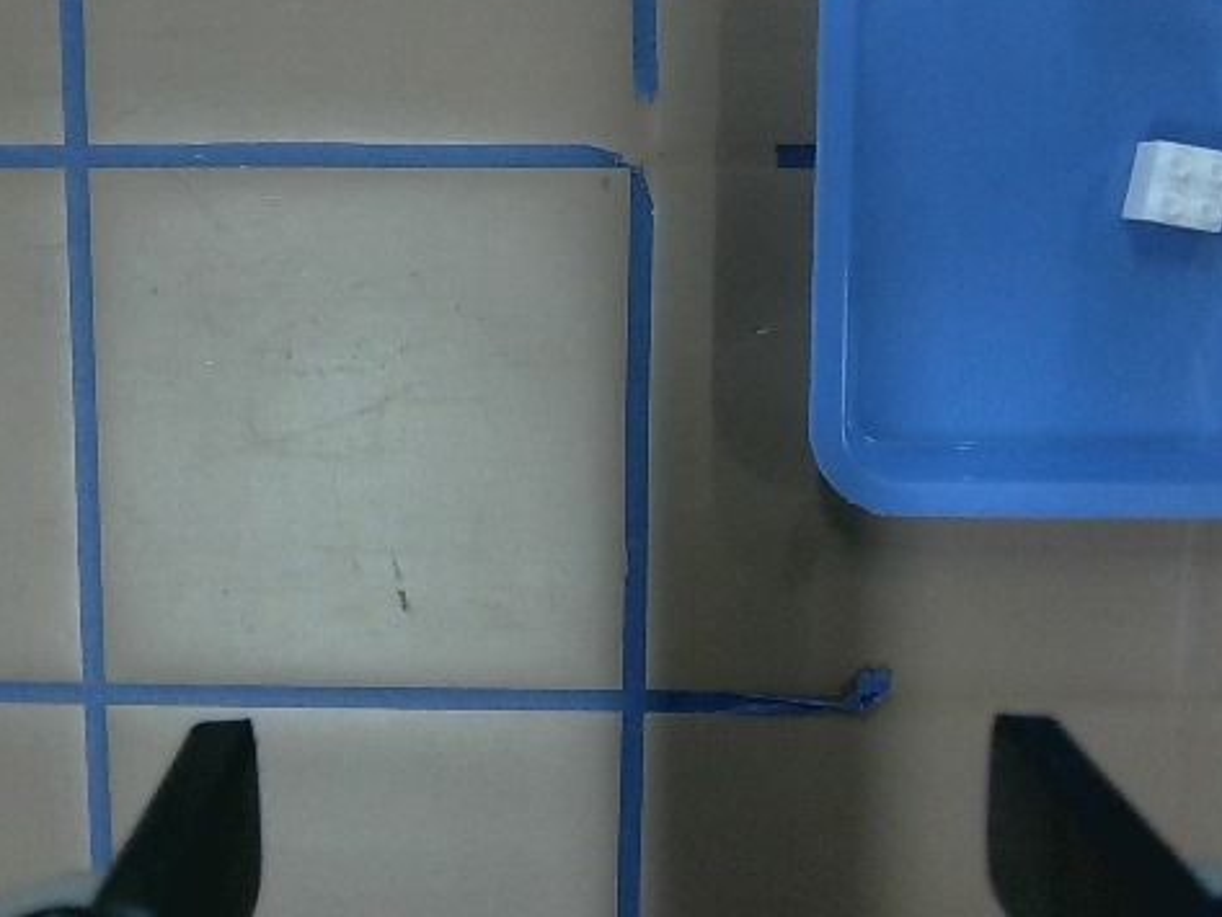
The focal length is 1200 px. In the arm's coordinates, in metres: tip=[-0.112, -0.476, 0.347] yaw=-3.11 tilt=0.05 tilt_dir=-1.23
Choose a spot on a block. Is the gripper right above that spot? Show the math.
Block: at (1181, 182)
Where the gripper would land: (585, 381)
Gap right in the image: about 0.240 m
Gap up in the image: about 0.079 m
Image right, in the arm's axes = (cos(yaw), sin(yaw)) = (cos(-3.11), sin(-3.11)) = (-1.000, -0.032)
Image up, in the arm's axes = (-sin(yaw), cos(yaw)) = (0.032, -1.000)
Move = gap right * image right + gap up * image up = 0.240 * (-1.000, -0.032) + 0.079 * (0.032, -1.000) = (-0.237, -0.087) m
New position = tip + move = (-0.112, -0.476) + (-0.237, -0.087) = (-0.349, -0.563) m
Length of the move = sqrt((-0.237)^2 + (-0.087)^2) = 0.252 m
Lined up (within 0.02 m)? 0.252 >= 0.02, so no
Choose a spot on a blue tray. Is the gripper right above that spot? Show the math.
Blue tray: at (1042, 6)
Where the gripper would land: (585, 381)
Gap right in the image: about 0.190 m
Gap up in the image: about 0.154 m
Image right, in the arm's axes = (cos(yaw), sin(yaw)) = (cos(-3.11), sin(-3.11)) = (-1.000, -0.032)
Image up, in the arm's axes = (-sin(yaw), cos(yaw)) = (0.032, -1.000)
Move = gap right * image right + gap up * image up = 0.190 * (-1.000, -0.032) + 0.154 * (0.032, -1.000) = (-0.185, -0.160) m
New position = tip + move = (-0.112, -0.476) + (-0.185, -0.160) = (-0.297, -0.636) m
Length of the move = sqrt((-0.185)^2 + (-0.160)^2) = 0.245 m
Lined up (within 0.02 m)? 0.245 >= 0.02, so no
